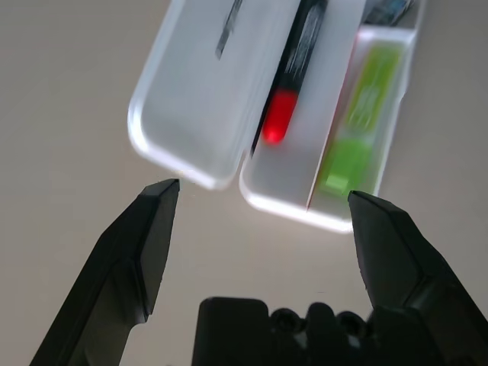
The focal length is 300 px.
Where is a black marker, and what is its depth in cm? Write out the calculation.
Position in the image: (309, 18)
Endpoints: (280, 66), (305, 74)
Span in pixels = √((305 − 280)² + (74 − 66)²) = 26 px
Physical span ≈ 1.9 cm
Depth = focal length × physical span ÷ span in pixels = 300 × 1.9 ÷ 26 = 21.9 cm
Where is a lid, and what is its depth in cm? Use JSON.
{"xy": [202, 91], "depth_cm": 17.3}
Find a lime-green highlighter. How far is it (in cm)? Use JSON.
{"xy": [349, 149], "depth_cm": 19.2}
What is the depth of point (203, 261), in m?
0.21
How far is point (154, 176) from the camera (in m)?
0.24
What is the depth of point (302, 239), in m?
0.20
